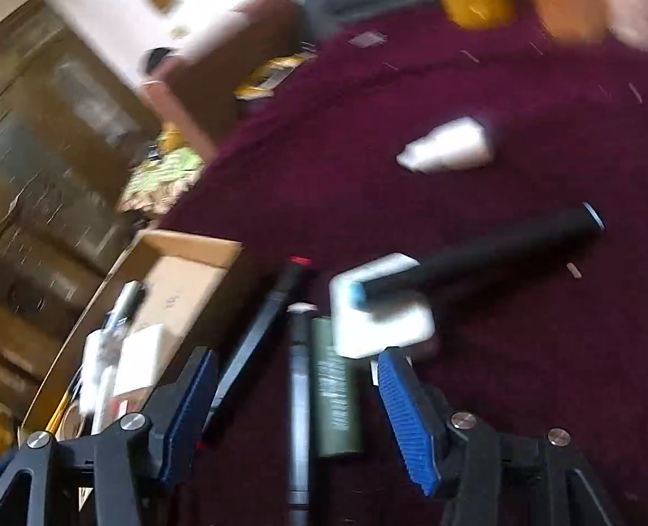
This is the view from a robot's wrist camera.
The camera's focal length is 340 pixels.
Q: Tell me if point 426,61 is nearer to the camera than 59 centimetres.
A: Yes
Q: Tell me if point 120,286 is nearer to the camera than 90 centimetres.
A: Yes
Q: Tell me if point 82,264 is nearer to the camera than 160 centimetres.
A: Yes
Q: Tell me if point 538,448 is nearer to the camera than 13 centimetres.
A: Yes
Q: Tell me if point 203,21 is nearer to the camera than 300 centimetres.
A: Yes
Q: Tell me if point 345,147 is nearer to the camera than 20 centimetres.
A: No
